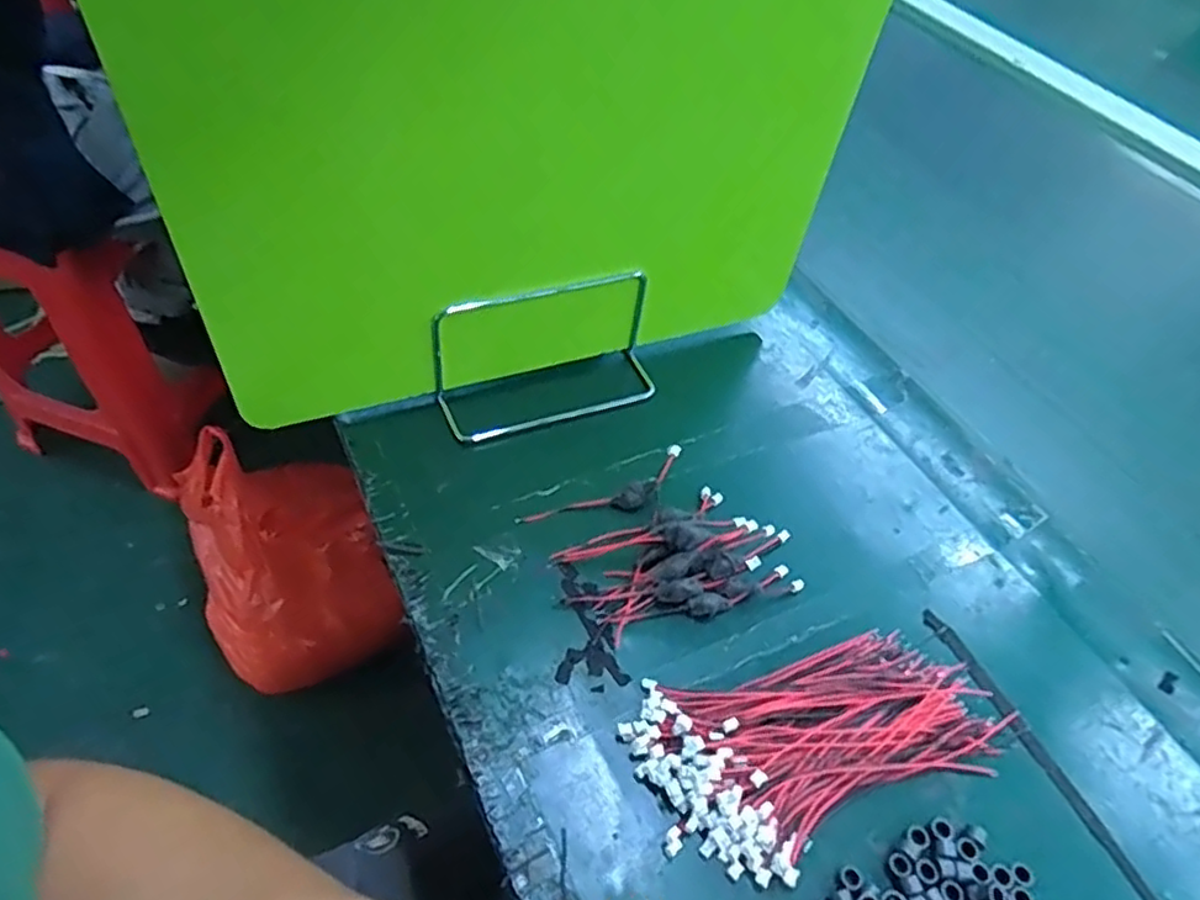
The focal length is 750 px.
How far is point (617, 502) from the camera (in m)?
0.46
